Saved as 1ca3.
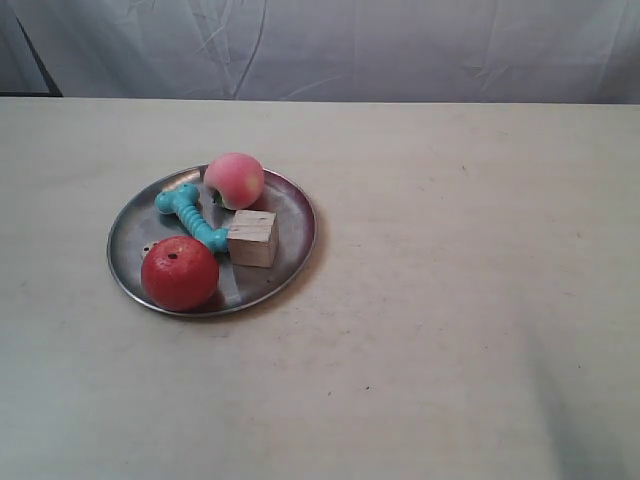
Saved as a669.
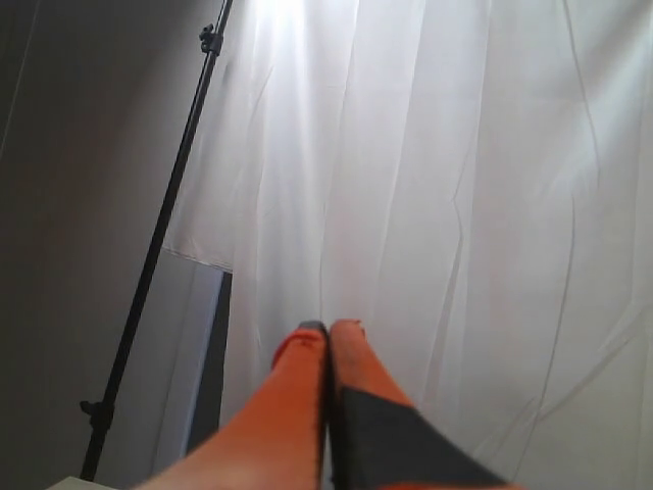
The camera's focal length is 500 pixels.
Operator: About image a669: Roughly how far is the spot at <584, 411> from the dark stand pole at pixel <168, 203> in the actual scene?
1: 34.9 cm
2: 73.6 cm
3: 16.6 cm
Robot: 2
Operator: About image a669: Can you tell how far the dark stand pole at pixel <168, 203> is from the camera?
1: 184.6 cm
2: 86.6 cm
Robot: 2
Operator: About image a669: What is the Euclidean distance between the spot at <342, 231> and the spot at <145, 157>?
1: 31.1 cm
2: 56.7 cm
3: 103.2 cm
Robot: 2
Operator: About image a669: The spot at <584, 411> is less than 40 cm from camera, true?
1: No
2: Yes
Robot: 1
